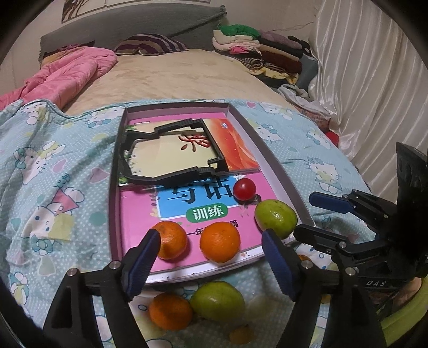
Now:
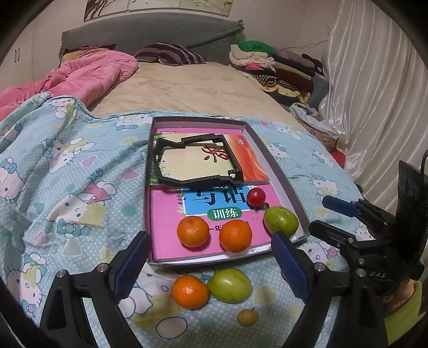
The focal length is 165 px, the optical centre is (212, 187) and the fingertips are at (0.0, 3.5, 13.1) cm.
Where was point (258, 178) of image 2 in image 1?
[246, 166]
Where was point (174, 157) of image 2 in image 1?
[146, 150]
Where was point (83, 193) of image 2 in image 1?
[51, 204]
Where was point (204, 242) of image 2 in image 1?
[182, 251]
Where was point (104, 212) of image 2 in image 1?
[72, 223]
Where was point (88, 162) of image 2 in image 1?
[58, 168]
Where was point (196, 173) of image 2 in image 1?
[171, 167]
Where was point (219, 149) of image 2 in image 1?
[199, 135]
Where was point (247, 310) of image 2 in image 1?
[240, 328]
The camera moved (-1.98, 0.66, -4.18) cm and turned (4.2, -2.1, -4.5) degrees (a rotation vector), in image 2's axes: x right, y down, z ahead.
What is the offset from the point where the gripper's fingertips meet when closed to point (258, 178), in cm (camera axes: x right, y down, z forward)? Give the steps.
Match in image 1: (246, 166)
Lens distortion: small
Corrected for the turn = (246, 166) rotated by (-4.2, 2.1, 4.5) degrees = (253, 181)
Shift in x = 253 - 258 = -5 px, too small to triangulate
Estimated depth: about 28.5 cm
Right of the camera: about 8.2 cm
Down from the camera: about -1.6 cm
From the fingertips = (right, down, depth) - fingertips = (8.2, -1.6, 28.5) - (0.0, 3.5, 13.1) = (8.2, -5.1, 15.4) cm
Would the fingertips close on that exact spot? no
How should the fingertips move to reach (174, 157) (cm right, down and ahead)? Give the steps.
Match in image 1: (146, 150)
Lens distortion: too large to triangulate
Estimated depth: about 27.6 cm
Right of the camera: about -6.7 cm
Down from the camera: about -5.2 cm
From the fingertips = (right, down, depth) - fingertips = (-6.7, -5.2, 27.6) - (0.0, 3.5, 13.1) = (-6.7, -8.7, 14.5) cm
Would the fingertips close on that exact spot? no
